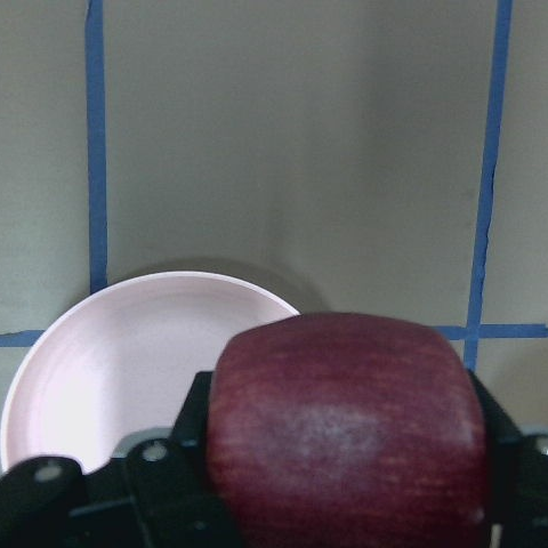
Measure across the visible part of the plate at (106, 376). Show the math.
Physical size ≈ 15.9 cm
Edge pixels: (3, 469), (223, 275)
Size in pixels = √((223 - 3)² + (469 - 275)²) = 293 px
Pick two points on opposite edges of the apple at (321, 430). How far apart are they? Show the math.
Physical size ≈ 6.2 cm
Edge pixels: (208, 430), (483, 430)
Size in pixels = 483 - 208 = 275 px
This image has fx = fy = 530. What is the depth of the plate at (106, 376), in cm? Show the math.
Depth = focal length · physical size / size in pixels = 530 · 15.9 / 293 = 28.8 cm
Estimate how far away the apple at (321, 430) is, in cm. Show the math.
Depth = focal length · physical size / size in pixels = 530 · 6.2 / 275 = 11.9 cm
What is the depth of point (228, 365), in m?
0.131
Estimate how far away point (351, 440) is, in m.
0.113
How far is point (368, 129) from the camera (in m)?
0.328
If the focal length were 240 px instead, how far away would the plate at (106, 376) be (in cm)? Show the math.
Depth = focal length · physical size / size in pixels = 240 · 15.9 / 293 = 13.0 cm
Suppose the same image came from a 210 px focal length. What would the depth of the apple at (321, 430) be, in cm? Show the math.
Depth = focal length · physical size / size in pixels = 210 · 6.2 / 275 = 4.7 cm
